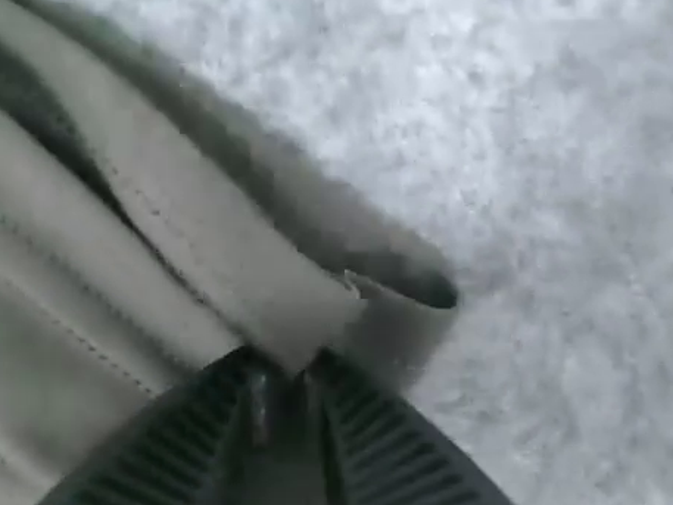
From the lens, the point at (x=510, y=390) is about 14.3 cm away.
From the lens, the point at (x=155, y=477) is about 9.3 cm away.
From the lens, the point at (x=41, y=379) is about 12.4 cm away.
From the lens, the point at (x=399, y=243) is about 12.6 cm away.
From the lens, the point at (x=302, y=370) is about 12.7 cm away.
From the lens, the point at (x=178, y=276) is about 12.4 cm away.
